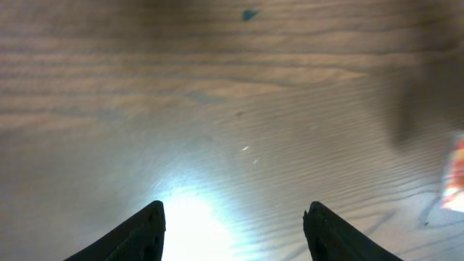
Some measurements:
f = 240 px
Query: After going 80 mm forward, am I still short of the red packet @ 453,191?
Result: yes
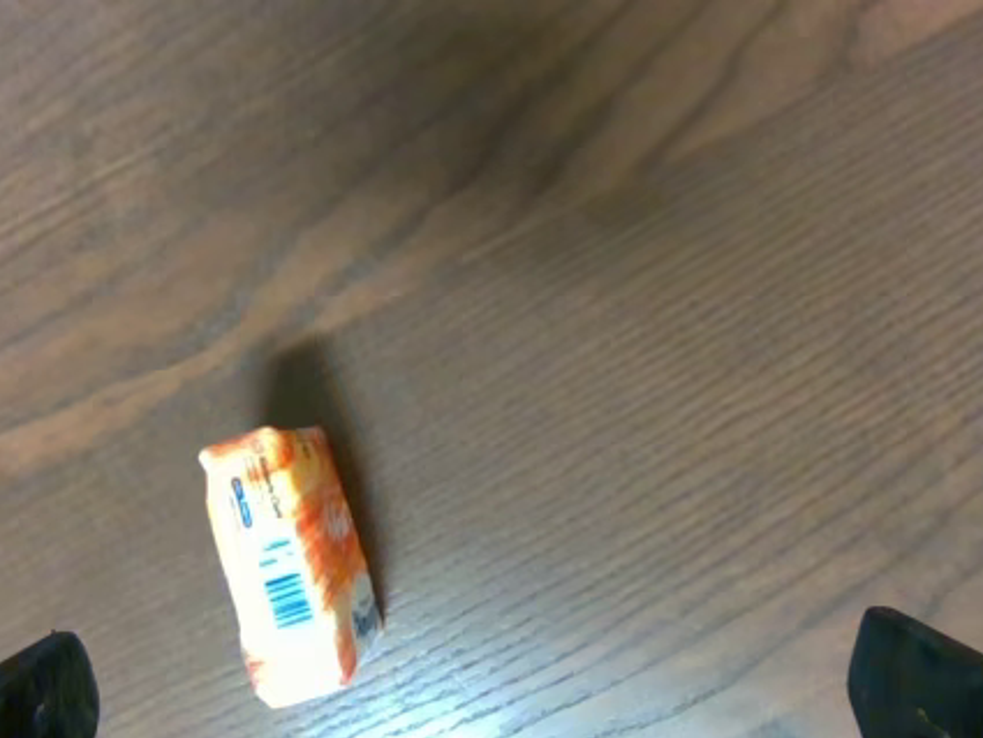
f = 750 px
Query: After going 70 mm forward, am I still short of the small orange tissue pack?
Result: yes
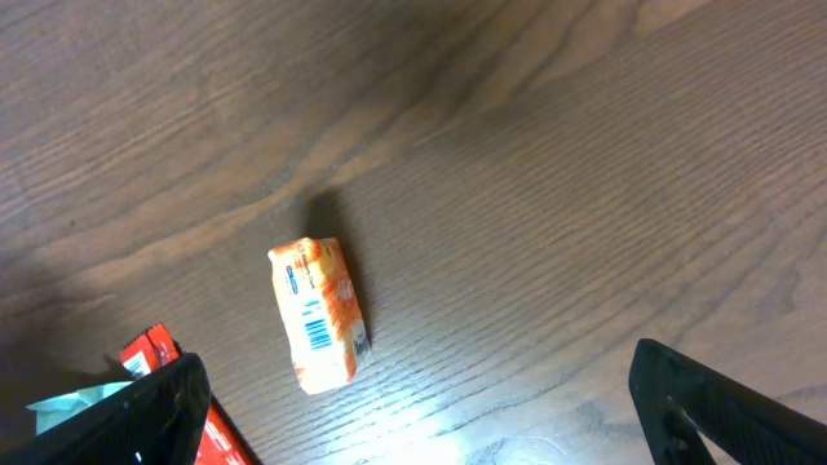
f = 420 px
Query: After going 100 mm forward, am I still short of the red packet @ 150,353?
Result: yes
